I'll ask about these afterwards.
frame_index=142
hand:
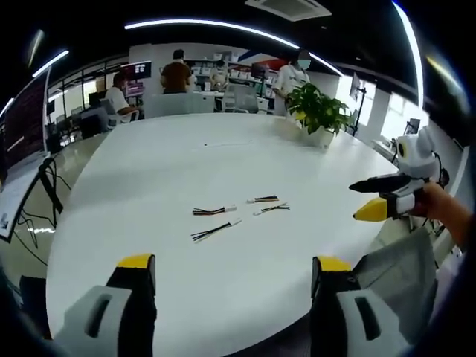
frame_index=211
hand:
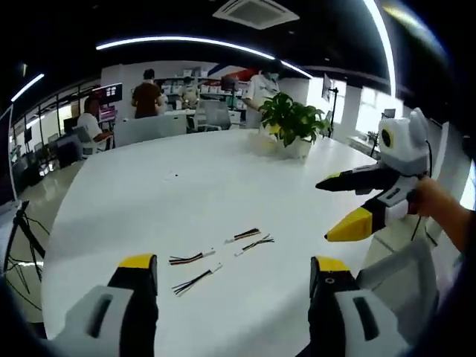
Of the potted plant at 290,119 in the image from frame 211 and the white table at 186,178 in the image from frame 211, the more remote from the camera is the potted plant.
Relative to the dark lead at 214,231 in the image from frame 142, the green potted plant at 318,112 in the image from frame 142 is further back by 0.35 m.
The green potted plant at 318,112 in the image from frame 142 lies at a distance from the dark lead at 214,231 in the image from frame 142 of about 0.72 m.
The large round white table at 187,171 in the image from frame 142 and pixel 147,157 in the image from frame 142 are 0.18 m apart.
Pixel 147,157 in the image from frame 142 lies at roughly 0.47 m from the camera.
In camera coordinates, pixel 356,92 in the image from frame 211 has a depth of 3.70 m.
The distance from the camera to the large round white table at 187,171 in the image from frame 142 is 0.43 m.
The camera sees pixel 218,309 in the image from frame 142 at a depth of 0.17 m.
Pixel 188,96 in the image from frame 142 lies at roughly 0.98 m from the camera.
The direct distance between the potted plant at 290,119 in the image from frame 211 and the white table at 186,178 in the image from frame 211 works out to 0.54 m.
